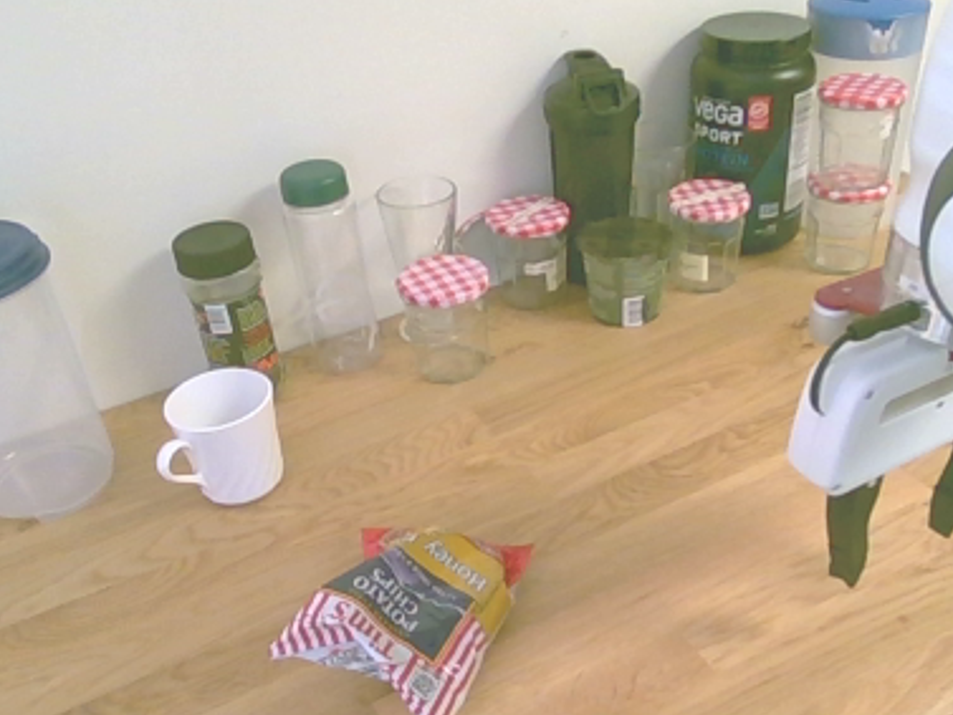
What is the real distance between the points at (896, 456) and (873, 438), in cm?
2.9
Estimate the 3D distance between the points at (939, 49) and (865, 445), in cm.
19.4
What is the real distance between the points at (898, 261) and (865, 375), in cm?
6.5
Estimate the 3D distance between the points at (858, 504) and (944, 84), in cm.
22.7
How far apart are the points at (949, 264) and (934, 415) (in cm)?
17.8
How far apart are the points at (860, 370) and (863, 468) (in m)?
0.062
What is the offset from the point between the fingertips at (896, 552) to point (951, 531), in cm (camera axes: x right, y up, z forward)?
3.9, 1.2, 0.7
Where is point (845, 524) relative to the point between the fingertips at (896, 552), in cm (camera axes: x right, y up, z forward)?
-4.9, 2.3, -5.0
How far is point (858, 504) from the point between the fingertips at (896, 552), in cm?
9.3
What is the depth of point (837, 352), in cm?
48.9
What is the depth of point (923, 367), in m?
0.506
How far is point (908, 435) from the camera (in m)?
0.531
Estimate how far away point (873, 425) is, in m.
0.509
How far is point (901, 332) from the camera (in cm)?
50.6
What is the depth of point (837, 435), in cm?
50.1
